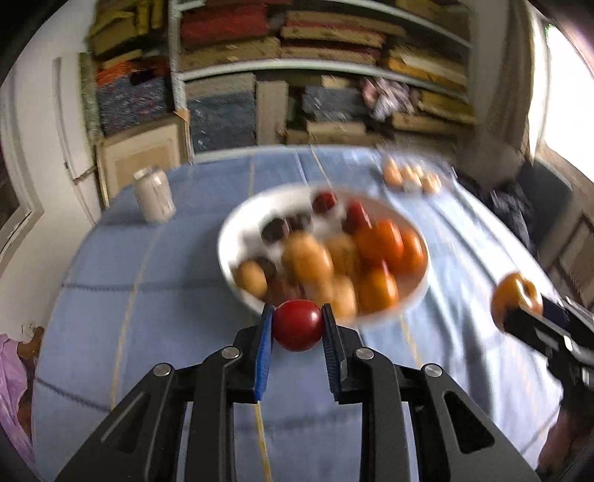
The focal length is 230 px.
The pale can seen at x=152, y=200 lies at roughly 0.31 metres from the camera.
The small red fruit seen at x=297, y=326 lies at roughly 0.11 metres from the camera.
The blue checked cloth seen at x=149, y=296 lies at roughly 0.23 metres from the camera.
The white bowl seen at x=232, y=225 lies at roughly 0.28 metres from the camera.
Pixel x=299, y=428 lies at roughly 0.15 metres from the camera.
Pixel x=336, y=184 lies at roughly 0.44 metres from the camera.
